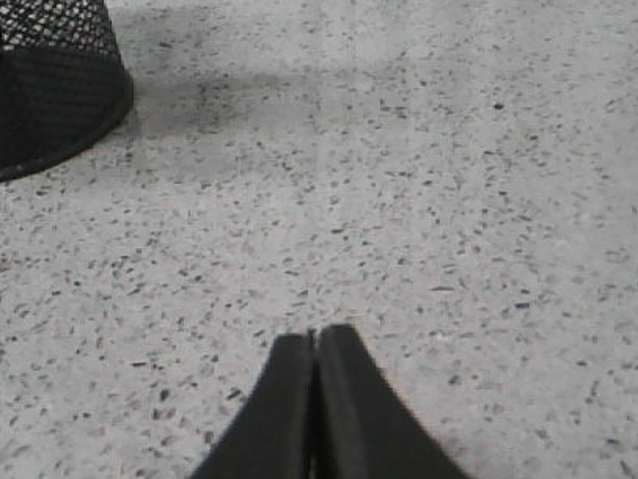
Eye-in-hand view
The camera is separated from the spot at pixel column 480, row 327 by 17 centimeters.
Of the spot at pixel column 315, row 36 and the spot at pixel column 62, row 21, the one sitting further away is the spot at pixel column 315, row 36.
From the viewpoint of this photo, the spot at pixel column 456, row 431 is 15 centimeters away.
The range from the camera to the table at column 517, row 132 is 23 centimeters.
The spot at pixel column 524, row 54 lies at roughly 26 centimeters from the camera.
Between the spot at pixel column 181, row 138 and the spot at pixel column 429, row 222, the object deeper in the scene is the spot at pixel column 181, row 138.
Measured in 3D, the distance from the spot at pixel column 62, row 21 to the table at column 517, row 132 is 14 centimeters.
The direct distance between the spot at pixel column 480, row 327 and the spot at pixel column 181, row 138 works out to 11 centimeters.
